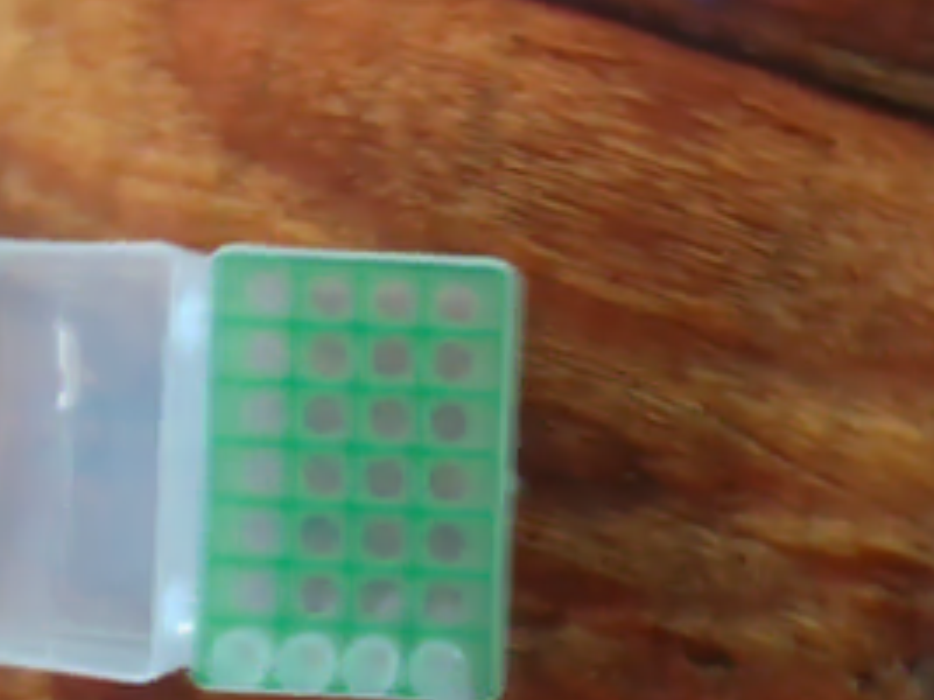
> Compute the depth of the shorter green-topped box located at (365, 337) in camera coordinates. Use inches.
Approximately 17.3 inches.
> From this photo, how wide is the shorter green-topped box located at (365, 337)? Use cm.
Best guess: 8.5 centimetres.
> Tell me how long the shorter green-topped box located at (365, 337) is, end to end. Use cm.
It's about 12.2 centimetres long.
